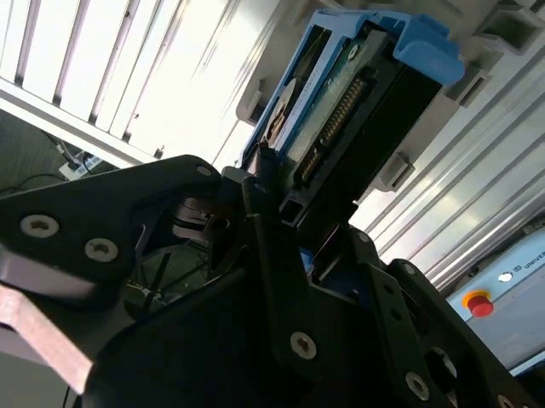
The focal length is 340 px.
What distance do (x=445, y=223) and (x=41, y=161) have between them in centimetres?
146.3

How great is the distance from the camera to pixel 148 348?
2.29 inches

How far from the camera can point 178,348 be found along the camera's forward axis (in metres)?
0.061

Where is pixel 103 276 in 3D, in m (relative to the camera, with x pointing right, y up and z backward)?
(-0.031, -0.014, -0.063)

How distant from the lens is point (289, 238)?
0.095 m

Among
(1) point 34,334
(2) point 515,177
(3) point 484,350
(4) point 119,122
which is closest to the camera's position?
(1) point 34,334

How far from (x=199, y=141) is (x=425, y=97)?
31.8 cm

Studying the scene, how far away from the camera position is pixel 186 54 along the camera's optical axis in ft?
1.116

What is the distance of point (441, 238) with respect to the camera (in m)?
0.455

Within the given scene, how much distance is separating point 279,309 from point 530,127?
430mm

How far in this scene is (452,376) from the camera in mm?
90

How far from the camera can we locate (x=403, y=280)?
11.6 centimetres

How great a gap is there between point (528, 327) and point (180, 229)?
1.962 ft

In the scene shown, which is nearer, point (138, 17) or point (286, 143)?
point (286, 143)

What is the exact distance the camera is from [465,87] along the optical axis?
1.058 ft

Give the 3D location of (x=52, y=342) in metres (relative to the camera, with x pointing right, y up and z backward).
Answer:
(-0.040, -0.026, -0.061)

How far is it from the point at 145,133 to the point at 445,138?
0.343 m

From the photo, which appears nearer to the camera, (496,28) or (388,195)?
(496,28)

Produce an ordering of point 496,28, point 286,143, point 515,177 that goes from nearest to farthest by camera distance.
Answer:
point 286,143 → point 496,28 → point 515,177

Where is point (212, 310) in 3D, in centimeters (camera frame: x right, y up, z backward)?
(-1.2, -2.3, -7.1)

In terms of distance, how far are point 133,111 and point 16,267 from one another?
0.351 meters

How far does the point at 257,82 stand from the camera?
34.4 cm
